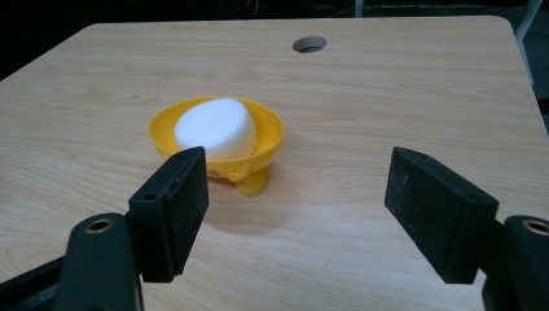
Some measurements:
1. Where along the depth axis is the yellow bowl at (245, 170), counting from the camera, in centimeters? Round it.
About 21 centimeters.
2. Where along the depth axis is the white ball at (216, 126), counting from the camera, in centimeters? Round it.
About 22 centimeters.
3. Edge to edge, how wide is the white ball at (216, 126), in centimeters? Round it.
Approximately 6 centimeters.
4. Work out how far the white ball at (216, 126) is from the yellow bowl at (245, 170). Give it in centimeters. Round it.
approx 4 centimeters
